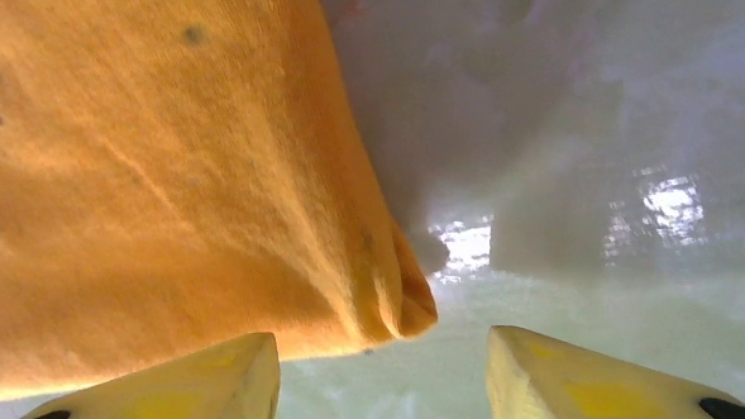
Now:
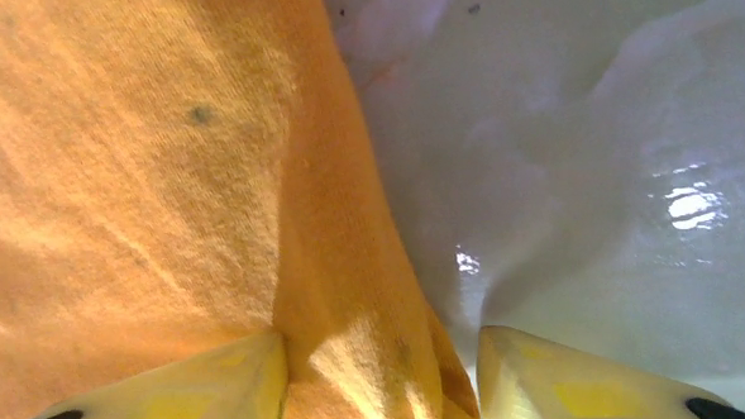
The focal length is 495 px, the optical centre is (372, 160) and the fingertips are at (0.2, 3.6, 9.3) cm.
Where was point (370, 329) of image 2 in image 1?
[338, 218]
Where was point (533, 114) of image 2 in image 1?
[477, 38]
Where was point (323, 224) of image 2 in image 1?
[297, 125]
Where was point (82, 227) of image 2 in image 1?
[86, 147]
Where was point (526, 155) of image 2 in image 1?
[473, 74]
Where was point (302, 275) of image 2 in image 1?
[278, 179]
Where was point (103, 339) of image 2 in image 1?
[101, 259]
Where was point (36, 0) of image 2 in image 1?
out of view
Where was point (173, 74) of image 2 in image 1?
out of view
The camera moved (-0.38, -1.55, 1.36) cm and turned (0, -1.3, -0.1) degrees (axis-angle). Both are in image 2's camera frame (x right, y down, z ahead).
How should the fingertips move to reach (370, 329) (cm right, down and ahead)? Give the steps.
Match in image 1: (338, 218)
Lens distortion: small
With the camera's turn undone = (338, 218) rotated by (0, 1.3, 0.1) degrees = (349, 218)
Parallax in y = 218 - 329 = -111 px
Pixels from centre = 218 - 160 = 58 px
Depth = (focal length · move down - pixels from centre · move ahead) / parallax = (495 · (-1.55) - 58 · 1.36) / (-111) = (-767.25 - 78.88) / (-111) = -846.13 / (-111) = 7.6 cm
Right of the camera = (x - centre x) · depth / focal length = (370 - 372) · 7.6 / 495 = 0.0 cm
Down from the camera = (y - centre y) · depth / focal length = (329 - 160) · 7.6 / 495 = 2.6 cm
From the fingertips = (right, down, depth) - fingertips = (0.0, 2.6, 7.6) - (0.2, 3.6, 9.3) = (-0.2, -1.0, -1.7) cm
Between the fingers? maybe
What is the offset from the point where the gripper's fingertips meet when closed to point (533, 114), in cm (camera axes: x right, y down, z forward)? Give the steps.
Match in image 1: (477, 38)
Lens distortion: small
With the camera's turn undone = (477, 38) rotated by (0, 1.3, 0.1) degrees = (489, 38)
Parallax in y = 38 - 114 = -76 px
Pixels from centre = 38 - 160 = -122 px
Depth = (focal length · move down - pixels from centre · move ahead) / parallax = (495 · (-1.55) - (-122) · 1.36) / (-76) = (-767.25 - (-165.92)) / (-76) = -601.33 / (-76) = 7.9 cm
Right of the camera = (x - centre x) · depth / focal length = (533 - 372) · 7.9 / 495 = 2.6 cm
Down from the camera = (y - centre y) · depth / focal length = (114 - 160) · 7.9 / 495 = -0.7 cm
From the fingertips = (right, down, depth) - fingertips = (2.6, -0.7, 7.9) - (0.2, 3.6, 9.3) = (2.4, -4.3, -1.4) cm
Between the fingers? no
